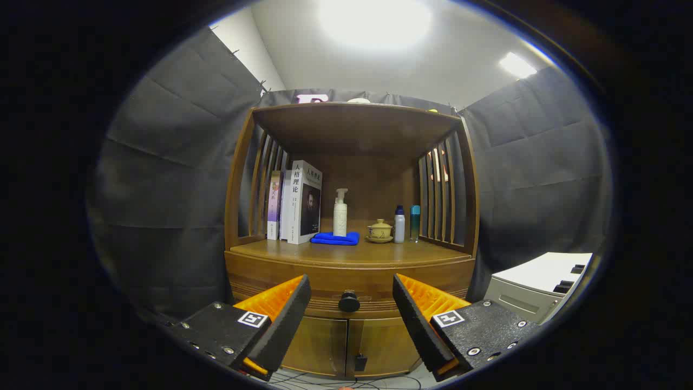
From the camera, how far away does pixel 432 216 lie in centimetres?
56.0

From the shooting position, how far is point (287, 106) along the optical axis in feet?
1.123

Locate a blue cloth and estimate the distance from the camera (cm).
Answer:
[335, 238], 48.5 cm

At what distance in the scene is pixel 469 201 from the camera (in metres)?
0.333

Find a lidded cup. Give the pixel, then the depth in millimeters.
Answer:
(379,231), 530 millimeters

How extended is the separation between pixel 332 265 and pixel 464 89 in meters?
2.404

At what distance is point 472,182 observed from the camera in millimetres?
326

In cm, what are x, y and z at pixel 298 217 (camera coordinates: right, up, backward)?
(-14.1, -4.8, -46.8)

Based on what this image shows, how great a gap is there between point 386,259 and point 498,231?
0.997 metres

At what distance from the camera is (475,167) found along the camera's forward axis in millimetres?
325

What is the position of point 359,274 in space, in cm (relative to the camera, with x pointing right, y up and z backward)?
(1.7, -14.7, -29.0)

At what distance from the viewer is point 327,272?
290mm

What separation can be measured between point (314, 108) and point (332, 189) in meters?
0.377

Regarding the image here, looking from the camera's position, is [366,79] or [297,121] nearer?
[297,121]

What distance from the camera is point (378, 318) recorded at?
273 millimetres

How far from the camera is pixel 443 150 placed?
498 mm

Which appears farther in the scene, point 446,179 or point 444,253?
point 446,179

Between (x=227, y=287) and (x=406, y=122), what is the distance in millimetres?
1198

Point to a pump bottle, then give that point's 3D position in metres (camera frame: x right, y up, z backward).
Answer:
(340, 212), at (-0.031, -0.038, -0.560)

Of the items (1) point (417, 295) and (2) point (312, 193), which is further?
(2) point (312, 193)
